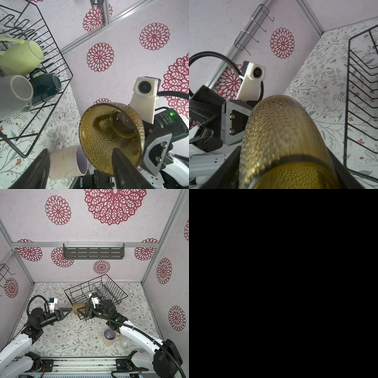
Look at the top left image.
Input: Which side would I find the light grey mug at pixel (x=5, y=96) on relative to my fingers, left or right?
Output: Left
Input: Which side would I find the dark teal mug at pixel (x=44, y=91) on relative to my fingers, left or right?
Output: Left
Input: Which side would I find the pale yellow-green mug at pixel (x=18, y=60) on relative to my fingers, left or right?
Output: Left
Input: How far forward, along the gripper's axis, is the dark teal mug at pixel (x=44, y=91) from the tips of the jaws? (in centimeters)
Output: 22.1 centimeters
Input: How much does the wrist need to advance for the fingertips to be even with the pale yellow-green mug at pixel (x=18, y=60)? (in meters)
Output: 0.235 meters
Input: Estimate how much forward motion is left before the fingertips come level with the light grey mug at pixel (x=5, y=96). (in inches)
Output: 4.2 inches
